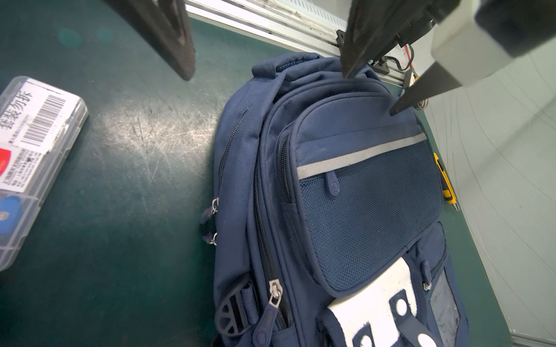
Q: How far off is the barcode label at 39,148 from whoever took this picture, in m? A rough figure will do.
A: Approximately 0.14 metres.
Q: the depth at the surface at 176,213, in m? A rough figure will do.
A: Its depth is about 0.19 metres.
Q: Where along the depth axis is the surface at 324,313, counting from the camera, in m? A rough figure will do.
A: Depth: 0.15 metres.
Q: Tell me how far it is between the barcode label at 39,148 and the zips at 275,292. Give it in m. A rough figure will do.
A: Somewhere around 0.19 metres.
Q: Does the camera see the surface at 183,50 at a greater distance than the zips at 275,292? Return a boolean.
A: false
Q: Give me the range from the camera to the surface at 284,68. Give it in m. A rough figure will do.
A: Roughly 0.21 metres.
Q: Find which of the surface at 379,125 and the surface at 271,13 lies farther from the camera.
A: The surface at 271,13 is further away.
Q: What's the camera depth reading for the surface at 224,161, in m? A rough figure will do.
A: It's 0.16 metres away.
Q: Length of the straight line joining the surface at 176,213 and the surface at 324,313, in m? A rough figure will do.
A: Close to 0.15 metres.
